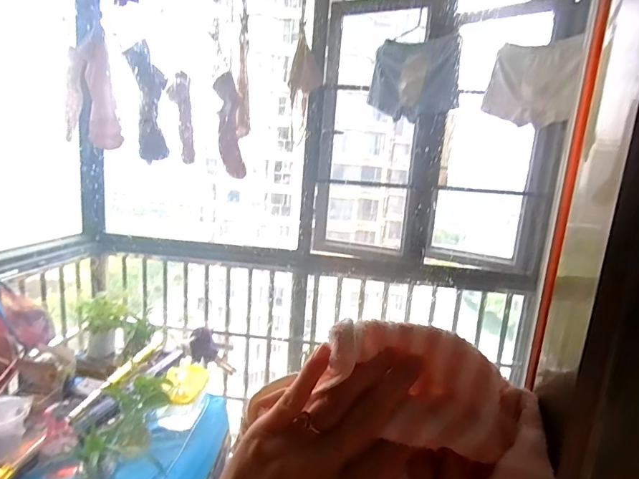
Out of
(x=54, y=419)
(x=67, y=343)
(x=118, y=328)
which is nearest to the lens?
(x=54, y=419)

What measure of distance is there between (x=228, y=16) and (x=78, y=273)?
1.305 meters

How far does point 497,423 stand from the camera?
24.6cm

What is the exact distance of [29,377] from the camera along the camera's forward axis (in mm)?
1112

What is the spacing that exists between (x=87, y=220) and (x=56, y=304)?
39.9cm

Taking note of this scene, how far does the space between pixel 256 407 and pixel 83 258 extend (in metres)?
1.825

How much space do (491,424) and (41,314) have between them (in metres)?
1.630

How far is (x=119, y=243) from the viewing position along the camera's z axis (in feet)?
6.393

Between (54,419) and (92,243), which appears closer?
(54,419)

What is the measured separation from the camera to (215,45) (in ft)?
3.850

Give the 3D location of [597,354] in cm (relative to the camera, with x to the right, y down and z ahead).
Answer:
(14.4, 6.0, 21.9)

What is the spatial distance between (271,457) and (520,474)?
0.140 m

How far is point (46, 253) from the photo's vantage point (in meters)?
1.588

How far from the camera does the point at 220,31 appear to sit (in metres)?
1.133

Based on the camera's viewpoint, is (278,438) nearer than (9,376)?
Yes

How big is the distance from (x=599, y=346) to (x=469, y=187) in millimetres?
1765

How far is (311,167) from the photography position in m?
1.826

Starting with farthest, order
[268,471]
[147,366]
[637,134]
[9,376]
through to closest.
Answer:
[147,366] → [9,376] → [268,471] → [637,134]

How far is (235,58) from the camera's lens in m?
1.184

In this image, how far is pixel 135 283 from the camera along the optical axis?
1.916 m

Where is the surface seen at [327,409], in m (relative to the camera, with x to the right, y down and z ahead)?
(0.004, 0.107, 0.254)

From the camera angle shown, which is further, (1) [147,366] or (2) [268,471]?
(1) [147,366]

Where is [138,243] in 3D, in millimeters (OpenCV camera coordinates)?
(-924, 18, 2006)
